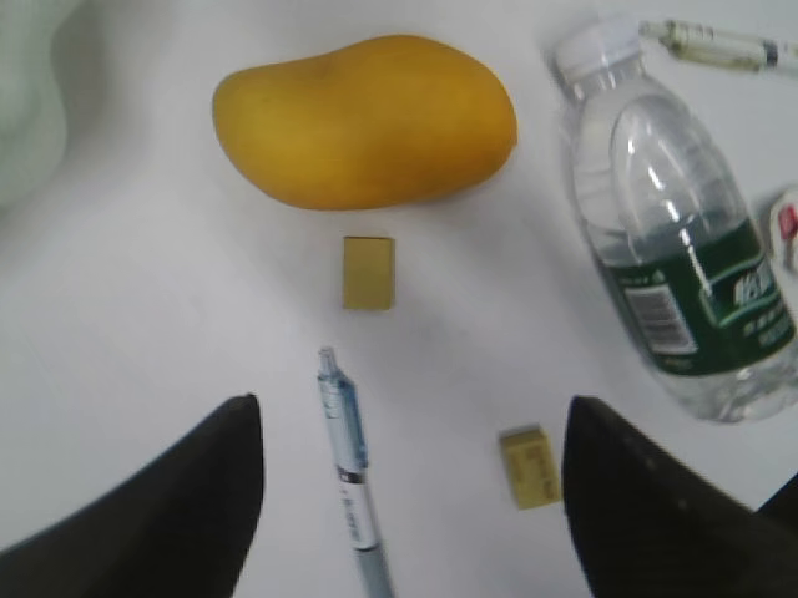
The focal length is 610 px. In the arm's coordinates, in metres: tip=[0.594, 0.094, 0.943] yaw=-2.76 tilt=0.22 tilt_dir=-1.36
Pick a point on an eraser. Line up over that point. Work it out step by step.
Eraser: at (367, 254)
Going straight down, the gripper lands at: (392, 296)
Error right in the picture ≈ -0.011 m
Error up in the picture ≈ 0.020 m
Picture right, in the arm's axes = (cos(yaw), sin(yaw)) = (cos(-2.76), sin(-2.76)) = (-0.928, -0.372)
Picture up, in the arm's axes = (-sin(yaw), cos(yaw)) = (0.372, -0.928)
Move = error right × picture right + error up × picture up = -0.011 × (-0.928, -0.372) + 0.020 × (0.372, -0.928) = (0.018, -0.014) m
Target = tip + move = (0.594, 0.094) + (0.018, -0.014) = (0.612, 0.080) m
Length of the move = √(0.018² + (-0.014)²) = 0.023 m
Lined up already (within 0.02 m)? 0.023 ≥ 0.02, so no
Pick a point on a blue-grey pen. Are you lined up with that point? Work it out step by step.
Blue-grey pen: at (339, 395)
Going straight down, the gripper lands at: (392, 296)
Error right in the picture ≈ -0.024 m
Error up in the picture ≈ -0.045 m
Picture right, in the arm's axes = (cos(yaw), sin(yaw)) = (cos(-2.76), sin(-2.76)) = (-0.928, -0.372)
Picture up, in the arm's axes = (-sin(yaw), cos(yaw)) = (0.372, -0.928)
Move = error right × picture right + error up × picture up = -0.024 × (-0.928, -0.372) + (-0.045) × (0.372, -0.928) = (0.006, 0.051) m
Target = tip + move = (0.594, 0.094) + (0.006, 0.051) = (0.600, 0.145) m
Length of the move = √(0.006² + 0.051²) = 0.051 m
Lined up (within 0.02 m)? 0.051 ≥ 0.02, so no
